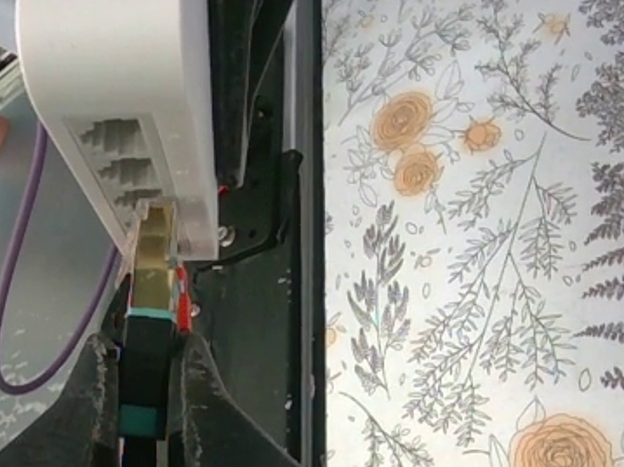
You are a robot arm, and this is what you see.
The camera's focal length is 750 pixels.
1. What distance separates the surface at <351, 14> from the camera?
roughly 53.9 centimeters
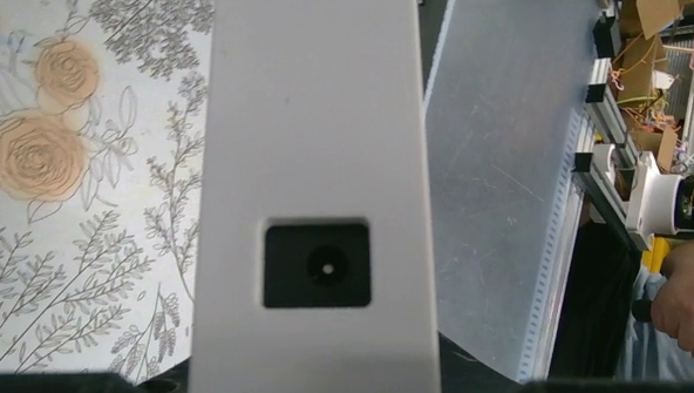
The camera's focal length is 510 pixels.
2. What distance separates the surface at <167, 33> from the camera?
roughly 26.7 centimeters
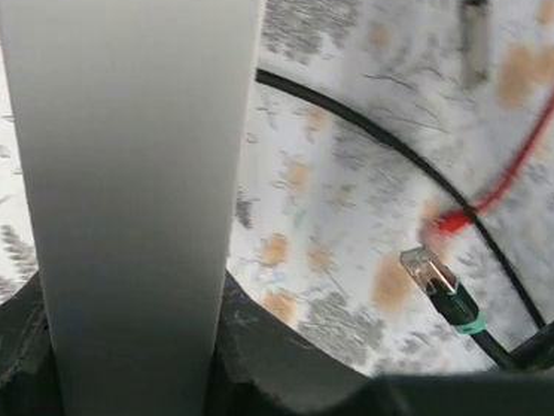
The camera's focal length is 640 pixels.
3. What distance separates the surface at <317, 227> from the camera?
roughly 38.4 centimeters
